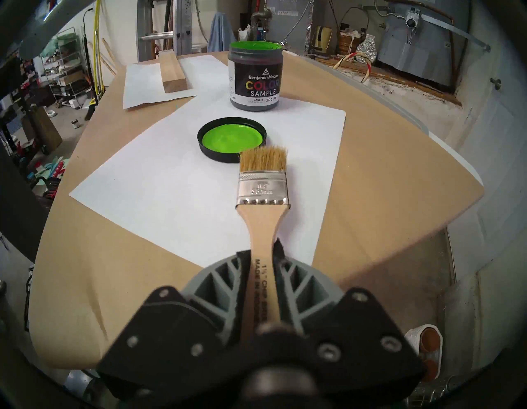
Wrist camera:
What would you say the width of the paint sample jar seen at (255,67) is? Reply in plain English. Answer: Roughly 6.8 centimetres.
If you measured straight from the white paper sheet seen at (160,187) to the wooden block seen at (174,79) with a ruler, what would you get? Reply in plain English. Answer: Close to 23.8 centimetres.
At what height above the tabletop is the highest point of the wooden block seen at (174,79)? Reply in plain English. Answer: It reaches 1.6 centimetres.
